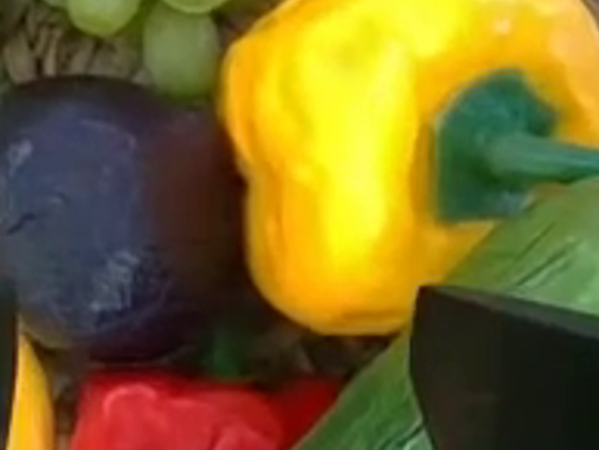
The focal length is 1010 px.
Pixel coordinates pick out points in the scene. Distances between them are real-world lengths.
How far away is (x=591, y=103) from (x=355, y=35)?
47 millimetres

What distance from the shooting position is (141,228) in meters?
0.195

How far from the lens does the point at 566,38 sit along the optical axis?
0.199 metres

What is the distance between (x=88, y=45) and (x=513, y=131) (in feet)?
0.325

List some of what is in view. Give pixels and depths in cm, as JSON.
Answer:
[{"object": "yellow pepper", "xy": [392, 135], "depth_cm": 19.1}, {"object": "dark plum", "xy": [97, 212], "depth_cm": 19.4}]

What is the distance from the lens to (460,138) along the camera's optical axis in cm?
19.2

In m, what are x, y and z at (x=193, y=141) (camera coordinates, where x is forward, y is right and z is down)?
(0.202, -0.022, -0.017)

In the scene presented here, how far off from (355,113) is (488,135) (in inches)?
0.97

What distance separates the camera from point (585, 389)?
0.311ft

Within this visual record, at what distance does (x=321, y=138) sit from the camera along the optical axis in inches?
7.53

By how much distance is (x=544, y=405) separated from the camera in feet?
0.328

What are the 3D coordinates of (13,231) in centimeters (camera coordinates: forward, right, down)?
(19.5, -5.7, 0.1)

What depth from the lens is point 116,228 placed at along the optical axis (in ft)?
0.638

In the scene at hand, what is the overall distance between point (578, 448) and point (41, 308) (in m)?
0.125

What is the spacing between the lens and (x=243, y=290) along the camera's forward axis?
8.33 inches
